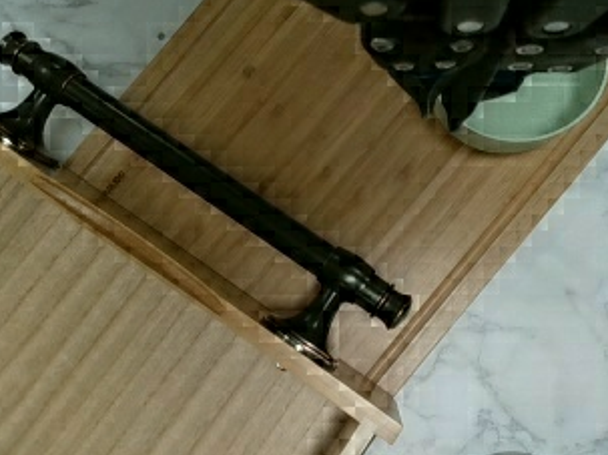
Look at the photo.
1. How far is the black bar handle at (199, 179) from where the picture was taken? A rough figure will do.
0.39 metres
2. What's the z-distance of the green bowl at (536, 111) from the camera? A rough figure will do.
0.43 metres
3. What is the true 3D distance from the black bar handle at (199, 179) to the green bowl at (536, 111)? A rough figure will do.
0.24 metres
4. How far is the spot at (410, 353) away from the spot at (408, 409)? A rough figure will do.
0.04 metres
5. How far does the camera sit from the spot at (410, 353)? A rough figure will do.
0.43 metres
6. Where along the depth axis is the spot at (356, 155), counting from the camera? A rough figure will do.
0.45 metres
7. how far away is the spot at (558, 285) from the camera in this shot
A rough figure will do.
0.44 metres
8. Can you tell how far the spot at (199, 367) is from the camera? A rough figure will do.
0.43 metres
